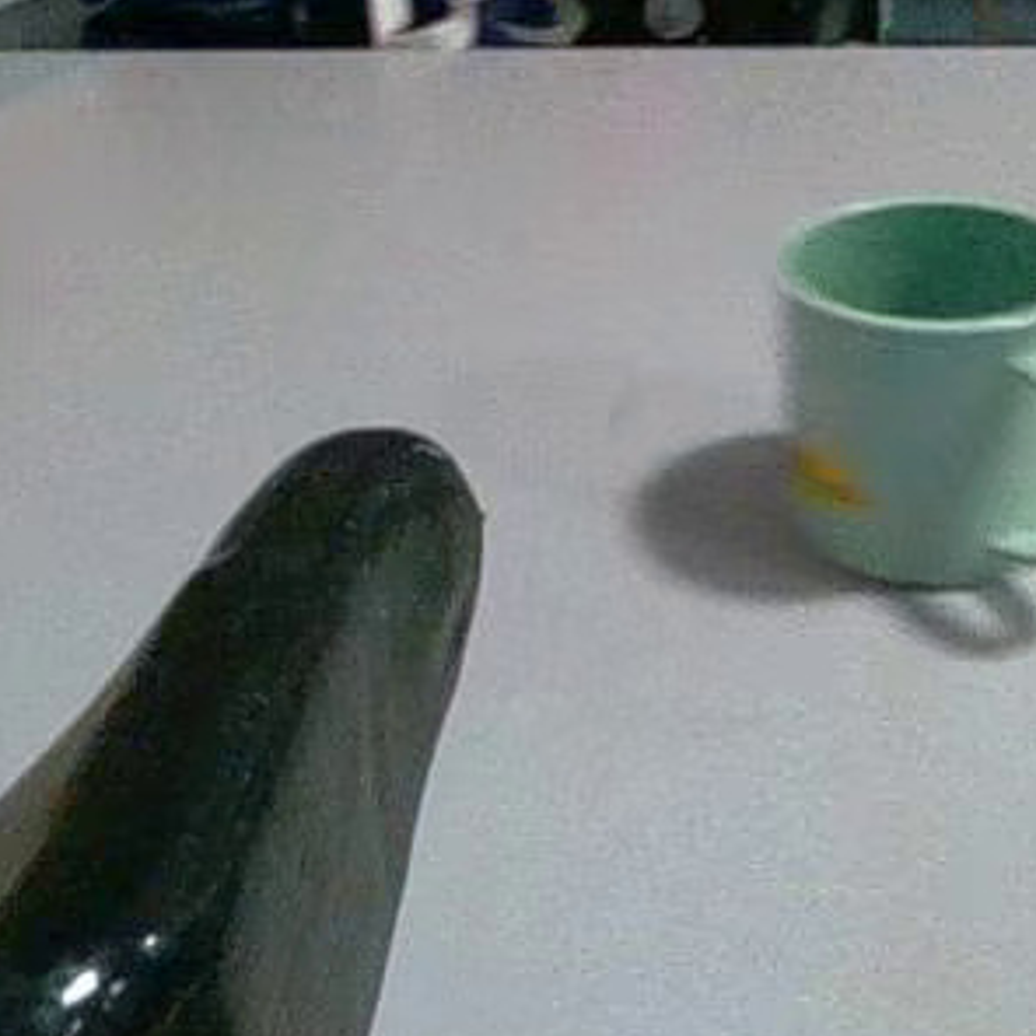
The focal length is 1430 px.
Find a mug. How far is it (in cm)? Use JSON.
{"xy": [939, 386], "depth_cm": 33.2}
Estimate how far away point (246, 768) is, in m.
0.064
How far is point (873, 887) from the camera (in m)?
0.281
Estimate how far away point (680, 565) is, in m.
0.376
